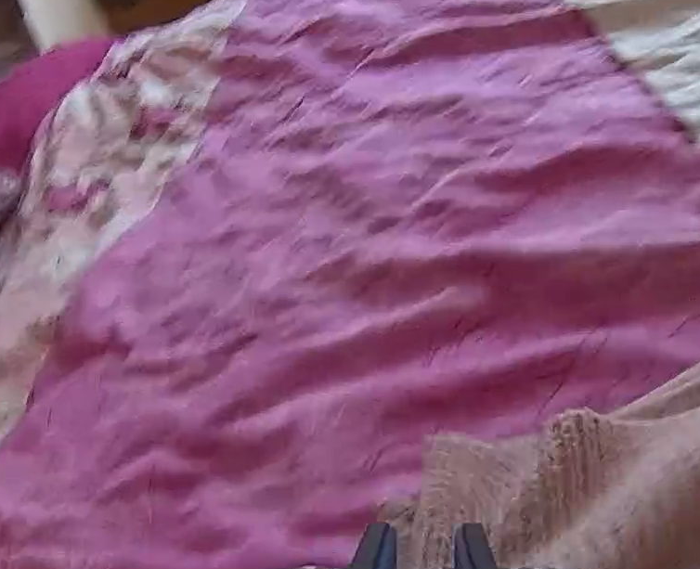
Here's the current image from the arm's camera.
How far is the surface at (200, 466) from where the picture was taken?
It's roughly 27.8 centimetres from the lens.

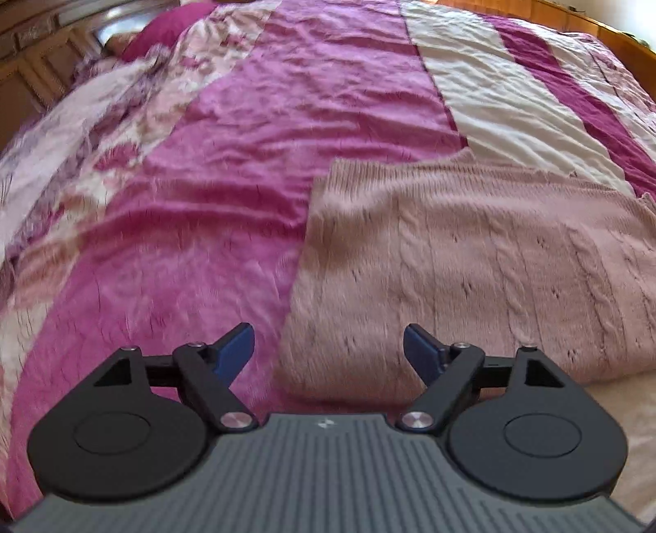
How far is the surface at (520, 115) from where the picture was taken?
It's roughly 36.6 centimetres from the lens.

